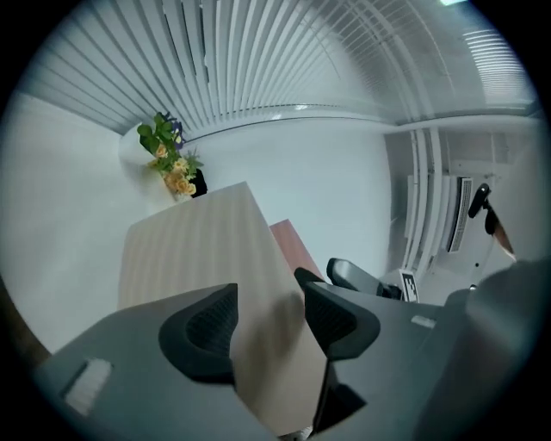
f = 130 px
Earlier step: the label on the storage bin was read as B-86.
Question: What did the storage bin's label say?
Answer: B-86

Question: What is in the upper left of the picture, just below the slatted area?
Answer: It is a bunch of yellow and purple flowers with green leaves.

Question: Is the point at (289,246) further back in the scene than the spot at pixel (358,212)? Yes or no?
Answer: No

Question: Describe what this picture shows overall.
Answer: A fisheye view looks past a grey gripper with black ridged fingers, which are at a beige flat-sided object. Behind it are white surfaces, a slatted grey-white area along the top, and a bunch of yellow and purple flowers with green leaves. A brighter area with white fittings is visible on the right.

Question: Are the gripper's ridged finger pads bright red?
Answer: No, they're black.

